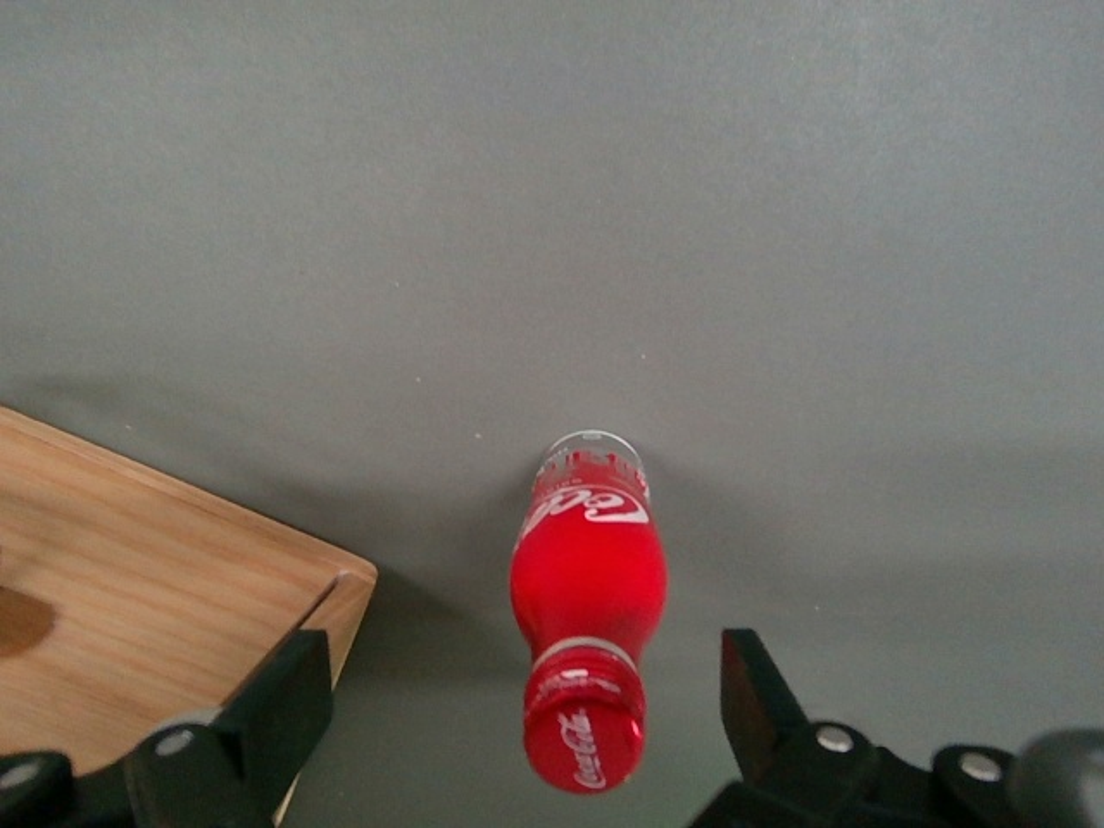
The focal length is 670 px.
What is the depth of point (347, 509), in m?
0.334
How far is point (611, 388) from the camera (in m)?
0.316
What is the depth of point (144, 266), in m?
0.310
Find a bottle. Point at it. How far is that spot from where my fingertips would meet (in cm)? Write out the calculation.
Where the fingertips would meet: pixel (518, 643), depth ≈ 15.5 cm
Bottle: pixel (587, 606), depth ≈ 18.6 cm
Forward = object depth − fingertip depth = 18.6 − 15.5 = 3.1 cm
Right of the fingertips ≈ 1.7 cm
Down from the fingertips ≈ 0.0 cm
Straight-line distance = √(forward² + right² + down²) = √(3.1² + 1.7² + 0.0²) = 3.5 cm
